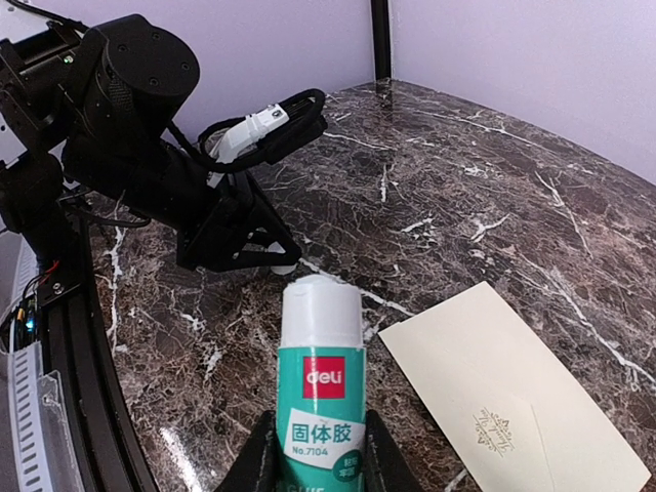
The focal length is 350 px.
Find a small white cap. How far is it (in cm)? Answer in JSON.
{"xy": [322, 308], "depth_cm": 8.5}
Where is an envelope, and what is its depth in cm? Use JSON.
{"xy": [527, 431], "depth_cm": 18.3}
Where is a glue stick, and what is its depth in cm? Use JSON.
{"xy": [320, 424], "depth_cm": 7.4}
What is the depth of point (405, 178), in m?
0.419
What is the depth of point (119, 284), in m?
0.331
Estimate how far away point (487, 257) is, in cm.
30.8
